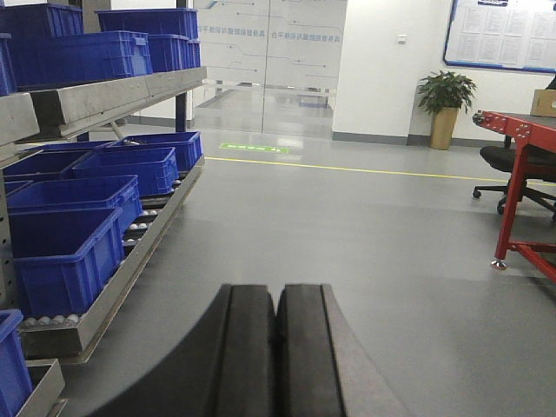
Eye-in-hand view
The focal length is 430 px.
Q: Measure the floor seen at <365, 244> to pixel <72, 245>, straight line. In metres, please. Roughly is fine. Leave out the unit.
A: 1.6
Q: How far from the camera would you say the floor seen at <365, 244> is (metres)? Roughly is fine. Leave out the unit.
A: 2.5
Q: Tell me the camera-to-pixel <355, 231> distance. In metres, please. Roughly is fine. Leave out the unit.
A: 2.6
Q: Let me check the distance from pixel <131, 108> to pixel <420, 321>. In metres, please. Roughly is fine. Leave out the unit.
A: 1.4
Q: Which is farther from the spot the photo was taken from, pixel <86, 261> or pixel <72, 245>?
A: pixel <72, 245>
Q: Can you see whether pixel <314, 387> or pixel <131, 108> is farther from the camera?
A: pixel <131, 108>
